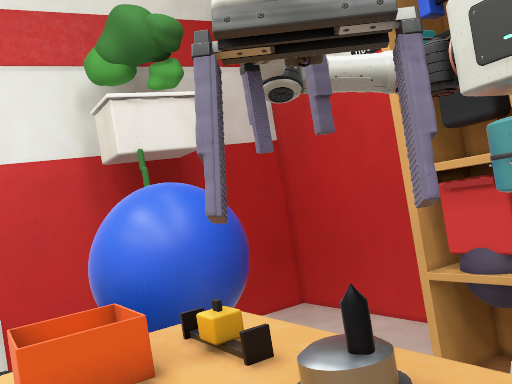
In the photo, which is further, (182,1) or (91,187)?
(182,1)

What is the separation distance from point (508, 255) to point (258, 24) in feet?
6.30

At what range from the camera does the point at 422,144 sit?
318 mm

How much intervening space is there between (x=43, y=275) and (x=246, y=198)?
5.614 ft

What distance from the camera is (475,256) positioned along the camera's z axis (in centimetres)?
202.0

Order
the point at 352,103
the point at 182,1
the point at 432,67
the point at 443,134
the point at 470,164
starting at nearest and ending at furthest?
the point at 432,67 → the point at 470,164 → the point at 443,134 → the point at 352,103 → the point at 182,1

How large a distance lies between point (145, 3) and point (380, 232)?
2.58m

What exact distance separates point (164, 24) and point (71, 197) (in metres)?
1.38

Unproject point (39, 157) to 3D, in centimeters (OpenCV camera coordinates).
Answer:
(-152.0, -24.2, 342.9)

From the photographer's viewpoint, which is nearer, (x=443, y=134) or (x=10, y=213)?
(x=443, y=134)

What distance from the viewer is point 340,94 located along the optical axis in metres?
3.67

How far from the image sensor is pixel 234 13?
0.35 metres

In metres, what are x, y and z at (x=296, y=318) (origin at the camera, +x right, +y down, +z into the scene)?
(0.325, 1.014, 3.916)

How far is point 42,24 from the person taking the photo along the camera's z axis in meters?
3.52

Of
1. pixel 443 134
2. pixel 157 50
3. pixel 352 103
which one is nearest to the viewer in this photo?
pixel 443 134

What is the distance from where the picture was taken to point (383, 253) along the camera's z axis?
3498mm

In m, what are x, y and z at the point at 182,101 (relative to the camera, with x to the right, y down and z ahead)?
(-0.497, -0.612, 3.304)

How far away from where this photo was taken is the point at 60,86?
3.55 meters

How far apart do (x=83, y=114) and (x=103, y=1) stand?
0.92 m

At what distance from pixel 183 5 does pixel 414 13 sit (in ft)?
13.47

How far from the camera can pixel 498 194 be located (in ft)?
6.30

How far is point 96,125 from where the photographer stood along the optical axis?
3.41 meters

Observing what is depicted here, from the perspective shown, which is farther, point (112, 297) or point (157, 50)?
point (157, 50)
